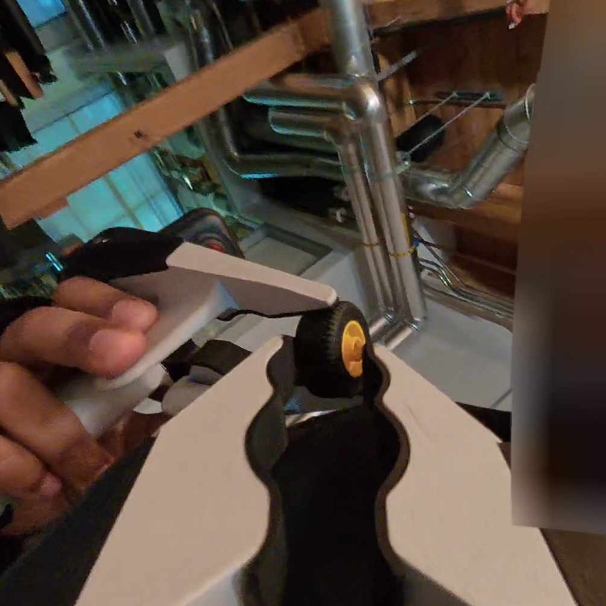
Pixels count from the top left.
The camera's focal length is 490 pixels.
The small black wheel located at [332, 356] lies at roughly 0.5 feet from the camera.
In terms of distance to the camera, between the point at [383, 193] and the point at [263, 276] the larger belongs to the point at [383, 193].
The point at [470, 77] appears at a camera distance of 10.6 feet.
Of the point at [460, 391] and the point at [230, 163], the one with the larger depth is the point at [230, 163].
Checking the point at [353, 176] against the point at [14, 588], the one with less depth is the point at [14, 588].
